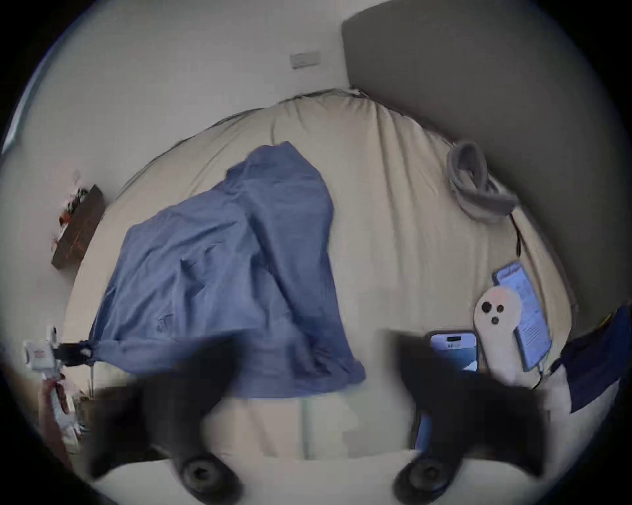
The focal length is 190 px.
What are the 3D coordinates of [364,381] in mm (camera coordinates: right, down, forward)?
(53, 142, 172)

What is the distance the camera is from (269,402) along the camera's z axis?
17.2 centimetres

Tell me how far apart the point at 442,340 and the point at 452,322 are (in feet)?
0.10

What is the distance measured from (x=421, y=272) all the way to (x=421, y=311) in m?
0.06

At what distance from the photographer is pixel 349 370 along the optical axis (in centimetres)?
17.3

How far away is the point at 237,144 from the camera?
1.899 feet

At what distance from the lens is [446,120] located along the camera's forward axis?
35.4cm

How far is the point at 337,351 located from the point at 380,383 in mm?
63

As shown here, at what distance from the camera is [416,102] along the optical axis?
43.4 cm

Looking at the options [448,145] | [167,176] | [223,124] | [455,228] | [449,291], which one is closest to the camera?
[449,291]

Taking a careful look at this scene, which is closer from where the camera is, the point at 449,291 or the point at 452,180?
the point at 449,291

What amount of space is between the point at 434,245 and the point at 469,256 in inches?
2.43

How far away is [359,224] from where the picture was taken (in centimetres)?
28.5

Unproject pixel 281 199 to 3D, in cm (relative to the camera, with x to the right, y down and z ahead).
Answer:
(-6.0, -9.6, 32.2)

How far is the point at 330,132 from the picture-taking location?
19.43 inches

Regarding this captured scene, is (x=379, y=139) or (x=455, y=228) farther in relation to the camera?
(x=379, y=139)

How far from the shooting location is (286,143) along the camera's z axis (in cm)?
45.2

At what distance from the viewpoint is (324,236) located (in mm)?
277

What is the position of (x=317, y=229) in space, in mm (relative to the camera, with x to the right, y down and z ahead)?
(2, -36, 283)

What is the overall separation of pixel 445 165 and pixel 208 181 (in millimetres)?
624

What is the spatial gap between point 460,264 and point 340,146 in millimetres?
387

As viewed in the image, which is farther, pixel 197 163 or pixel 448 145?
pixel 197 163

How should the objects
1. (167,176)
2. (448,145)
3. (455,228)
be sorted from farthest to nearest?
1. (167,176)
2. (448,145)
3. (455,228)
